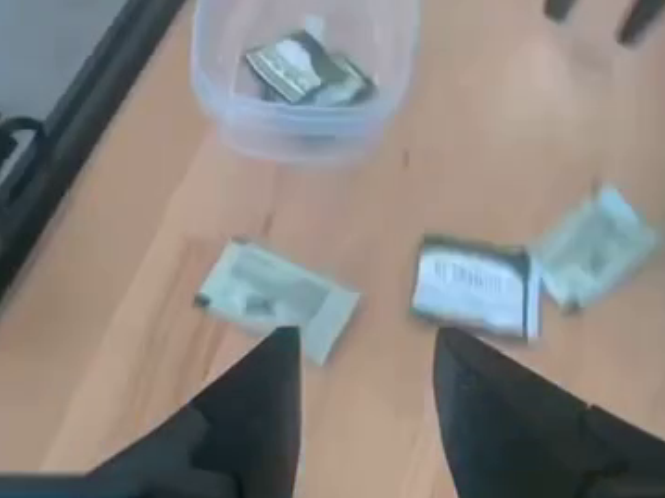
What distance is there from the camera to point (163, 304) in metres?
0.25

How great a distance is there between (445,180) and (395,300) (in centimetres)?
6.8

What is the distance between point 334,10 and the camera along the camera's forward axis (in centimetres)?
33.5

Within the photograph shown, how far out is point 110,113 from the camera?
297 millimetres

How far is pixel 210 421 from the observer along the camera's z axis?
69 mm

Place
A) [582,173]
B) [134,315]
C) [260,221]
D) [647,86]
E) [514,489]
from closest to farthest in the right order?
[514,489], [134,315], [260,221], [582,173], [647,86]

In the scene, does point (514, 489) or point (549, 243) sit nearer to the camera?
point (514, 489)

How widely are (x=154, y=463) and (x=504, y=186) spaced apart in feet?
0.83

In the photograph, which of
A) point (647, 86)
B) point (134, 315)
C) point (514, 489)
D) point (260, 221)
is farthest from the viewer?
point (647, 86)

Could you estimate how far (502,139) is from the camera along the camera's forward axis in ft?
0.99

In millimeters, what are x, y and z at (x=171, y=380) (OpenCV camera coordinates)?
(-64, 52, 232)

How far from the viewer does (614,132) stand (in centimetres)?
30.9

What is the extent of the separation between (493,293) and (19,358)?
19.7cm

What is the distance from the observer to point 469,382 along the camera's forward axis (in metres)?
0.09

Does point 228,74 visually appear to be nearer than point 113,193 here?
No

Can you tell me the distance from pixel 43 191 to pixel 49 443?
11.3 cm

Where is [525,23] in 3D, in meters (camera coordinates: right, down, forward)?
(0.107, -0.126, 0.344)

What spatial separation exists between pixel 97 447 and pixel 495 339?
6.38 inches

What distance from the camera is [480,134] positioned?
302 millimetres

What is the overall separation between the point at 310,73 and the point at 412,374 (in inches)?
6.26

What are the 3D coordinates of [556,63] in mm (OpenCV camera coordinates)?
(119, -99, 330)

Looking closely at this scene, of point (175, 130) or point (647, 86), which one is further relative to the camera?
point (647, 86)

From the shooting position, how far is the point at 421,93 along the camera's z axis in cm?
31.3
